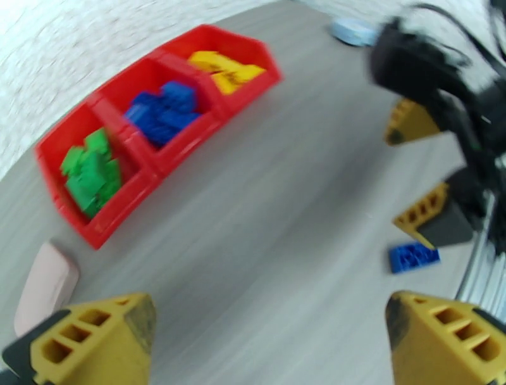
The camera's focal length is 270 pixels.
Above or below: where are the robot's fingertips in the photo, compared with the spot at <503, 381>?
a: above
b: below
a: above
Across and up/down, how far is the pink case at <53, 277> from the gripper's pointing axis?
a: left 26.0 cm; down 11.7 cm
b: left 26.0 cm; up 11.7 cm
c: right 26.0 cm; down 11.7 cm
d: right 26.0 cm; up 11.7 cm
a: left 26.0 cm; down 11.7 cm
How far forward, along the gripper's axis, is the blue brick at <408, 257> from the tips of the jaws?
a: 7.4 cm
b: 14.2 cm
b: 14.2 cm
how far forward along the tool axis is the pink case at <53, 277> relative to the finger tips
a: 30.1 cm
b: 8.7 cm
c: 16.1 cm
b: 8.7 cm
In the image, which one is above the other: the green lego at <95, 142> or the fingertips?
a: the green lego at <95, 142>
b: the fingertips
a: the green lego at <95, 142>
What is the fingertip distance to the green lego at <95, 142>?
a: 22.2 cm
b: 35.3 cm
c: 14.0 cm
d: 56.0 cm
b: 35.3 cm
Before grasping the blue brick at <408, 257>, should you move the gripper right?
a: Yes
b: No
a: Yes
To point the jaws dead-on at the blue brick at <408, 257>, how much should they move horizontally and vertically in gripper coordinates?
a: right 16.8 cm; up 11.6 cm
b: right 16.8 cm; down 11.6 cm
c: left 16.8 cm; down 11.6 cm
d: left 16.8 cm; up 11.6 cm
b: right 16.8 cm; down 11.6 cm
